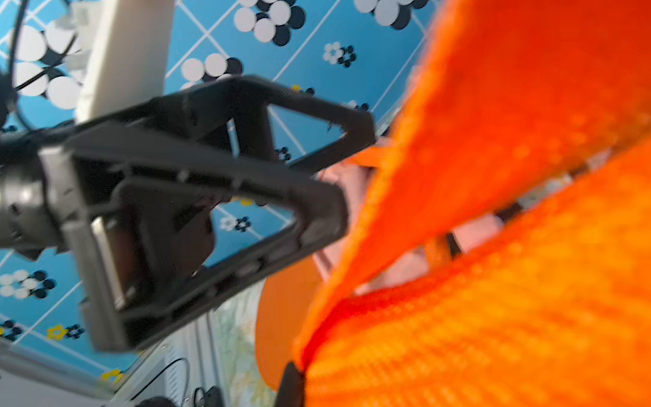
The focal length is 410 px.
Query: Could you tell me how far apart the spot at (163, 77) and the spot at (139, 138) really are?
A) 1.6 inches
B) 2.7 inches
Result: B
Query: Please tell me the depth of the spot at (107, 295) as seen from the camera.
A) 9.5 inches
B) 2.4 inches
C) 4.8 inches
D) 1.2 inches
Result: C
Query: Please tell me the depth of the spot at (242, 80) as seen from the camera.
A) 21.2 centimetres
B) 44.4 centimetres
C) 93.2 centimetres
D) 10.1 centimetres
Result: A
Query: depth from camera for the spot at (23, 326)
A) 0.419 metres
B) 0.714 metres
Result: B
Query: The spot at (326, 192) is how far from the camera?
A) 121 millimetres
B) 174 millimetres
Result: A
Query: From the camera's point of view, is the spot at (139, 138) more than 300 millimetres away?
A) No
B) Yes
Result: A
